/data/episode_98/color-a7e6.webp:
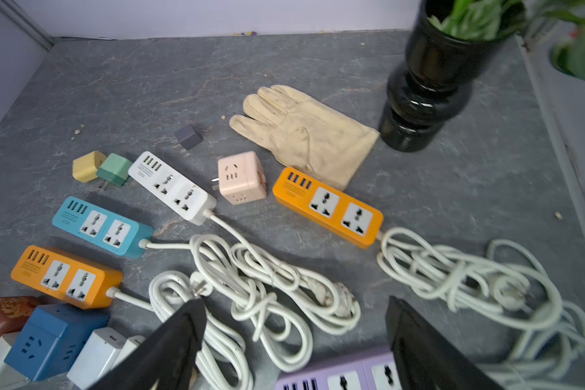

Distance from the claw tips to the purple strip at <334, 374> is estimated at nine inches.
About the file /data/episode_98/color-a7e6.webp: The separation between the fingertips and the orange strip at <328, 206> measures nine inches.
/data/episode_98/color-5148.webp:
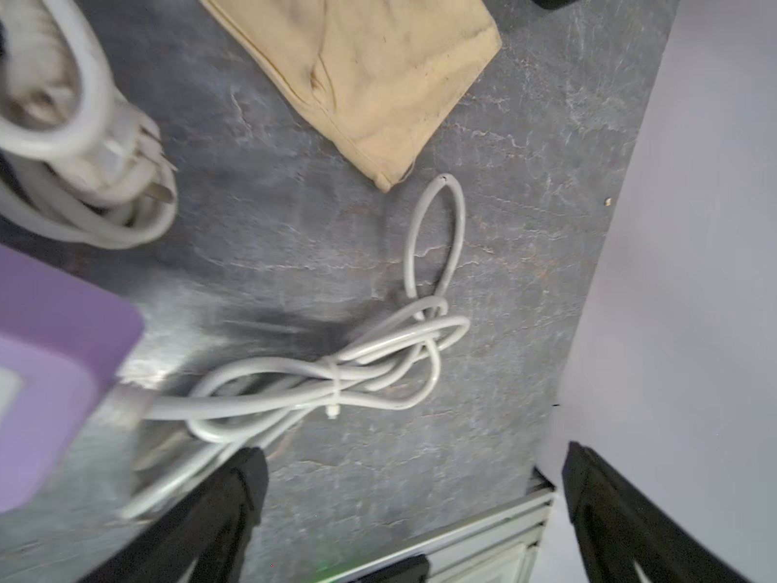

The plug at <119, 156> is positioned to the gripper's left.
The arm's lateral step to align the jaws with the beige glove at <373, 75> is one inch to the left.
